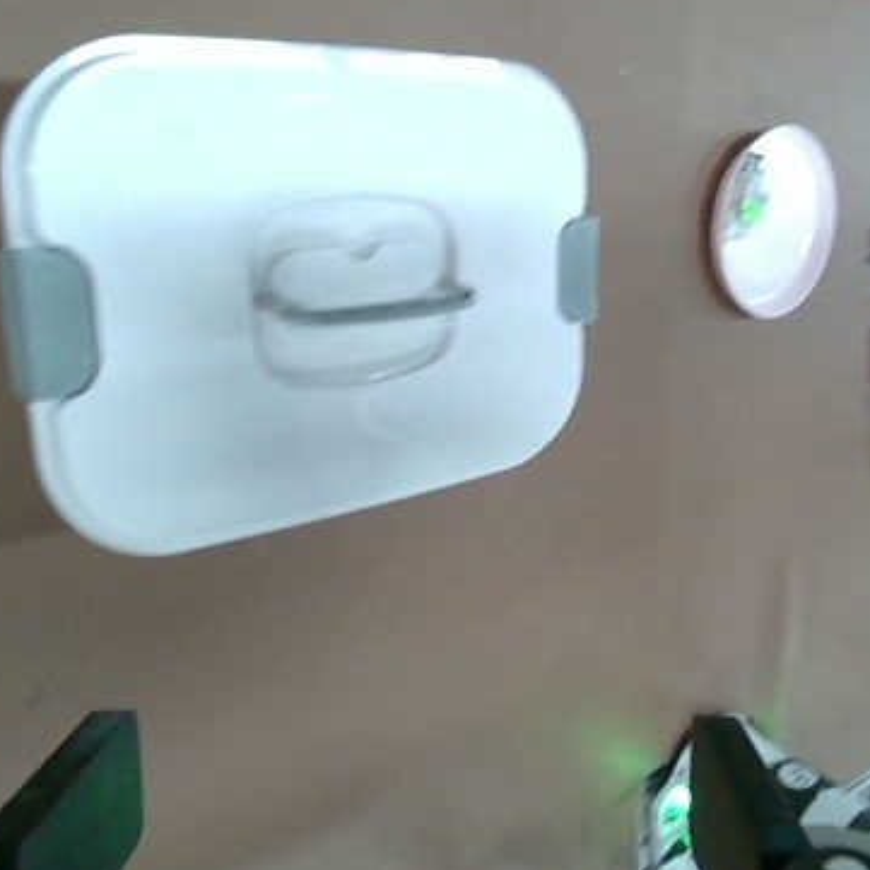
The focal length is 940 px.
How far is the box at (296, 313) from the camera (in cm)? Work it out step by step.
Actual size ≈ 23.8 cm
Endpoints: (296, 44), (296, 524)
Size in the image = 524 - 44 = 480 px
Depth = focal length × actual size / size in the image = 940 × 23.8 / 480 = 46.6 cm
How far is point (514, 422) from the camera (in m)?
0.570
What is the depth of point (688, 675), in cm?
100.0
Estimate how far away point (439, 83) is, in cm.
49.1
